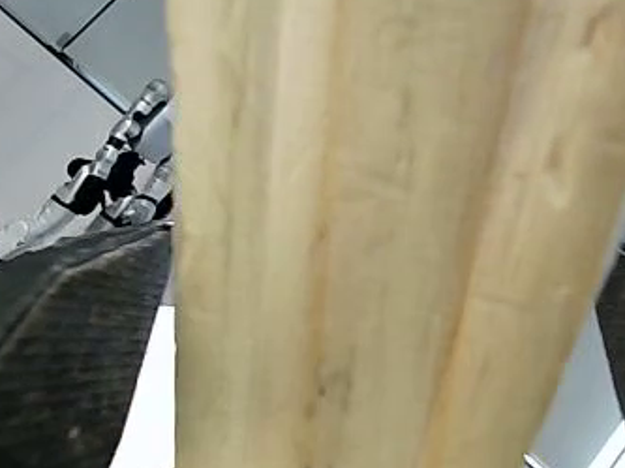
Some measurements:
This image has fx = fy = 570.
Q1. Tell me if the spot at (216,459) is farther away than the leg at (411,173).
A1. yes

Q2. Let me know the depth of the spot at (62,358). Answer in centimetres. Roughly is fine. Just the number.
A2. 7

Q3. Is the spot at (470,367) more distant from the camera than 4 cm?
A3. yes

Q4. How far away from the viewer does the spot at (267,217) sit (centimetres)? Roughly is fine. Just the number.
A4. 7

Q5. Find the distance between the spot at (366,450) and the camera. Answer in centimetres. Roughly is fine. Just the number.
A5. 8

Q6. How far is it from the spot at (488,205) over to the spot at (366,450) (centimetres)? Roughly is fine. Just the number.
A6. 4

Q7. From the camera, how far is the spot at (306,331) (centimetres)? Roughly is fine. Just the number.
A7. 7

